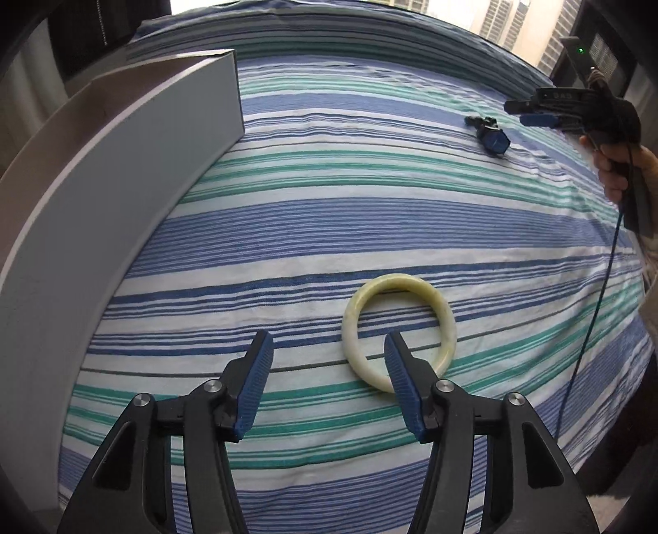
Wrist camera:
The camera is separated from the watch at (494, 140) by 25.5 cm.
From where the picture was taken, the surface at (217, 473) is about 4.4 cm away.
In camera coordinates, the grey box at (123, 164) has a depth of 11.6 cm.
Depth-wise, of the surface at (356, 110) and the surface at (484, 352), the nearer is the surface at (484, 352).
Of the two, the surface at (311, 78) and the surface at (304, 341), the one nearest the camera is the surface at (304, 341).
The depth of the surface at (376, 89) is 30.9 cm.
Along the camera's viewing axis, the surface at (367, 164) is 22.5 cm out.
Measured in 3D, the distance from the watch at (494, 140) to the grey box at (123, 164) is 40.1 cm.
